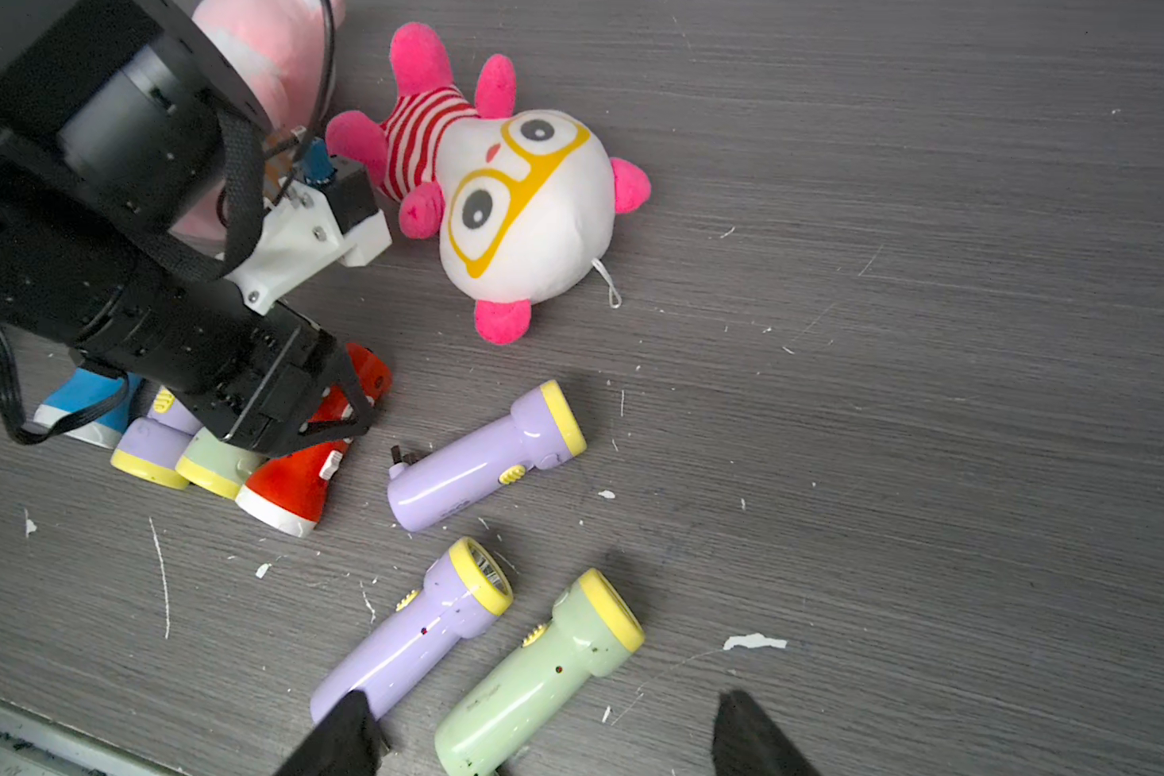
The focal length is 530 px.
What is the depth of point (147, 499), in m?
0.370
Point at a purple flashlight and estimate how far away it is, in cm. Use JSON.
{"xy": [454, 607], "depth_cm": 27.9}
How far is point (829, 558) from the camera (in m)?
0.297
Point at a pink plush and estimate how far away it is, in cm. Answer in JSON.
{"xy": [507, 183], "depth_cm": 29.5}
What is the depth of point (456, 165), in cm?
31.4
